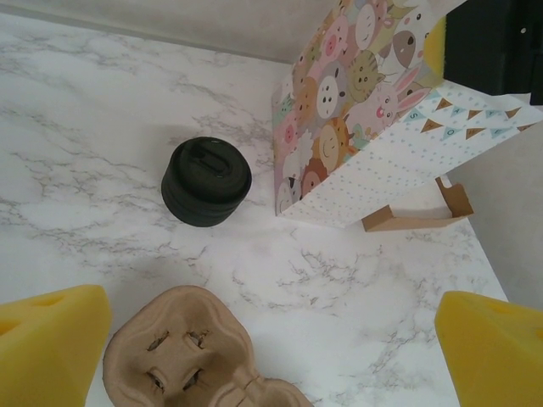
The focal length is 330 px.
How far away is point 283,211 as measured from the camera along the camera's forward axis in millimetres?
420

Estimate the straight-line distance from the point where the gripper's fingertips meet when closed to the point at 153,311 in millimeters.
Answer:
201

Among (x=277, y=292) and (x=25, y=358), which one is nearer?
(x=25, y=358)

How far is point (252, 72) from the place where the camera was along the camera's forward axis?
1.736 ft

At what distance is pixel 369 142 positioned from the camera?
29.5 centimetres

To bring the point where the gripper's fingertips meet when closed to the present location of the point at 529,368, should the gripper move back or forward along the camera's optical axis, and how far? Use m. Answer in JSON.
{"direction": "back", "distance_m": 0.033}

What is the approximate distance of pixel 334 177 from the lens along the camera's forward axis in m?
0.345

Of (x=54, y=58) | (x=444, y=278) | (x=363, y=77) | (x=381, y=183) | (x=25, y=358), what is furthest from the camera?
(x=444, y=278)

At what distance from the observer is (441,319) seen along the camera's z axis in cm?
9.2

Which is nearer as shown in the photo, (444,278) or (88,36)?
(88,36)

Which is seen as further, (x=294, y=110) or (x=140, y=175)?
(x=294, y=110)

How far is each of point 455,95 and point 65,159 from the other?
36.3 centimetres

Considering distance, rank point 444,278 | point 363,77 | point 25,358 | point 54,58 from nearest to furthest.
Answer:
1. point 25,358
2. point 363,77
3. point 54,58
4. point 444,278

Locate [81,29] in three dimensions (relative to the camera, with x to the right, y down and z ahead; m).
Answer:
(-0.237, -0.218, 0.414)

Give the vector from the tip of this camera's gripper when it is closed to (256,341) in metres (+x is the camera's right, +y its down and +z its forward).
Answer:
(-0.016, 0.119, 0.257)

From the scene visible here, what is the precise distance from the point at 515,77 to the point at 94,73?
0.417m

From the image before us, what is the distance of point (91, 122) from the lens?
369mm

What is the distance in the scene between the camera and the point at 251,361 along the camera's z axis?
0.931 ft

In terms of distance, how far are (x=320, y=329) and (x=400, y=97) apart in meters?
0.273

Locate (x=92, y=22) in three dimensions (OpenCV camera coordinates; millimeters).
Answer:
(-234, -237, 433)

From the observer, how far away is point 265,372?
343 millimetres

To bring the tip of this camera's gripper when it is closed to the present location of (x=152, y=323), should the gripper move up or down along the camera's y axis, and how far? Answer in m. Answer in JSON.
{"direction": "down", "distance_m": 0.066}

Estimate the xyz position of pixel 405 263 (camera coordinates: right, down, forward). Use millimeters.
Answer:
(208, 94, 510)

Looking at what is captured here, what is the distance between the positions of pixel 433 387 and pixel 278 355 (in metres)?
0.237

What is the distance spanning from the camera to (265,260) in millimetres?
398

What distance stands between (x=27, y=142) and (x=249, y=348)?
0.967 feet

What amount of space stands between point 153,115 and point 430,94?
0.313m
